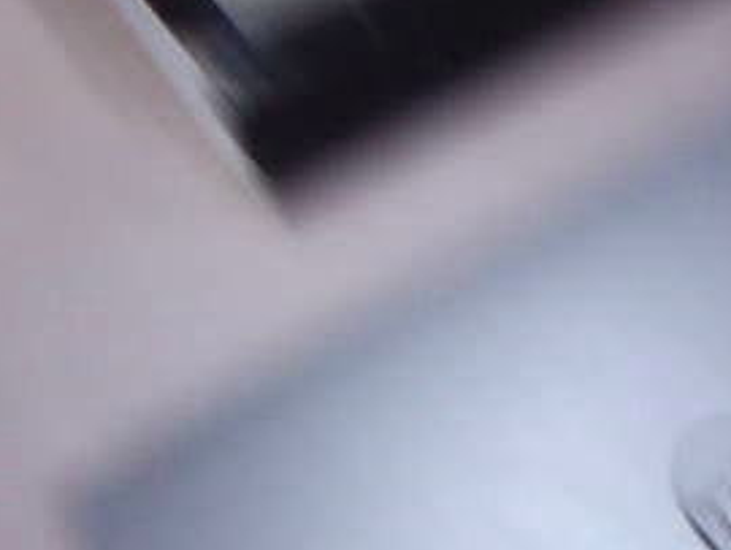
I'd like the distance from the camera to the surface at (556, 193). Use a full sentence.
In camera coordinates, the surface at (556, 193) has a depth of 15.8 in.
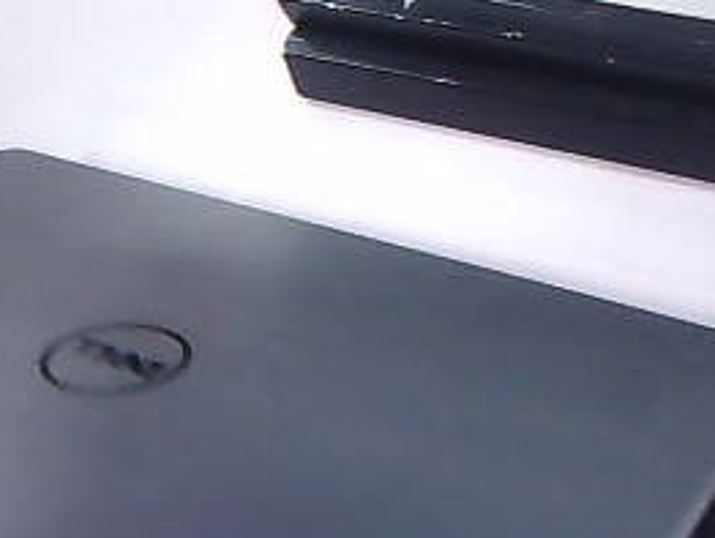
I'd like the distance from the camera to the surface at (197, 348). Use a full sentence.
In camera coordinates, the surface at (197, 348) has a depth of 14.1 in.
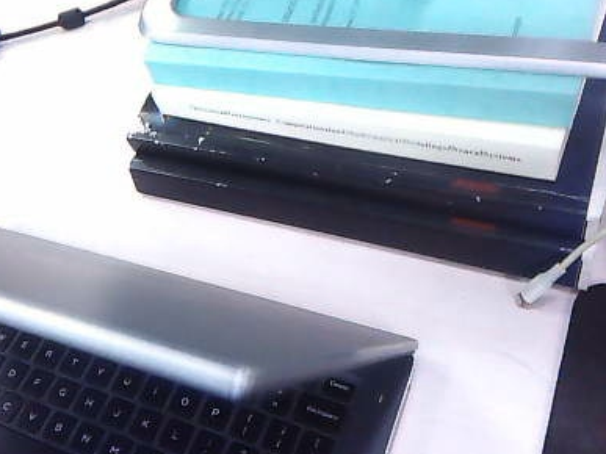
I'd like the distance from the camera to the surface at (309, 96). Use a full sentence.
In camera coordinates, the surface at (309, 96) has a depth of 16.4 in.
